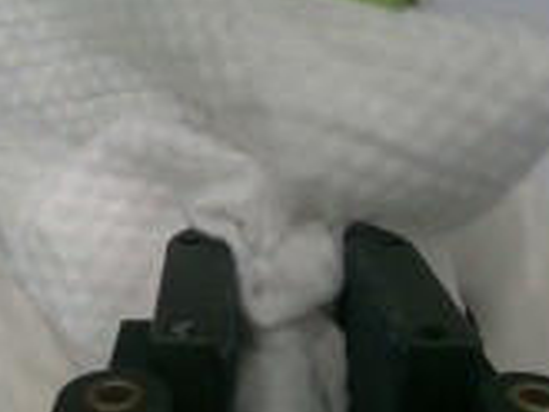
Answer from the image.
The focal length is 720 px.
The picture puts the spot at pixel x=58, y=141 at a depth of 9.8 centimetres.
From the lens, the spot at pixel x=61, y=121 is about 9.8 centimetres away.
Seen from the camera, the spot at pixel x=307, y=400 lies at a depth of 9.0 centimetres.
